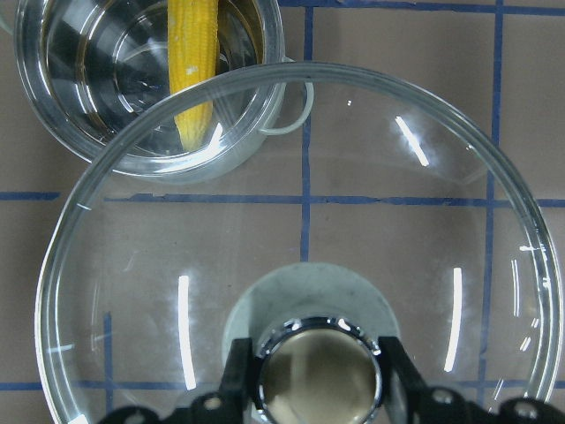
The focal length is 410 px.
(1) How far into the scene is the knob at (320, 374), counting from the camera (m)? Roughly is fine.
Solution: It's 0.14 m away.
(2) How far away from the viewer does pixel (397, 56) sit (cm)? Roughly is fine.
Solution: Depth: 50 cm.
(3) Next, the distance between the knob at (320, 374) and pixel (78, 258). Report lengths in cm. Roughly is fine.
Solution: The distance is about 13 cm.
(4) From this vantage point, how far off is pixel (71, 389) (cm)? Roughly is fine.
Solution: That's 20 cm.
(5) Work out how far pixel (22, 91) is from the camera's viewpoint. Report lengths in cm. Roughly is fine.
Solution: Roughly 49 cm.
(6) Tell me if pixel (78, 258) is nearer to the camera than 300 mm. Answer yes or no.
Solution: yes
